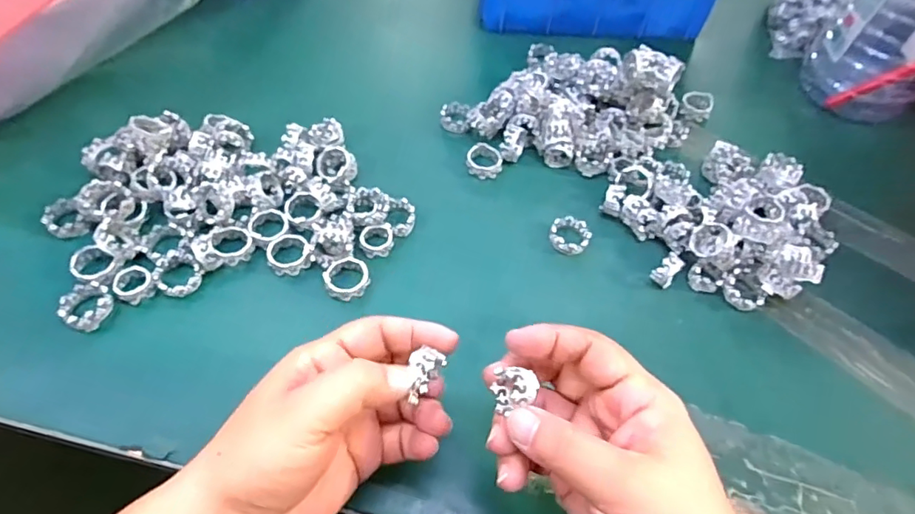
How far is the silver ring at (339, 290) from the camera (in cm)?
35.2
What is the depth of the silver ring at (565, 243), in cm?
38.4
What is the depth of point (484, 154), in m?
0.418
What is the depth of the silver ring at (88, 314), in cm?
33.4
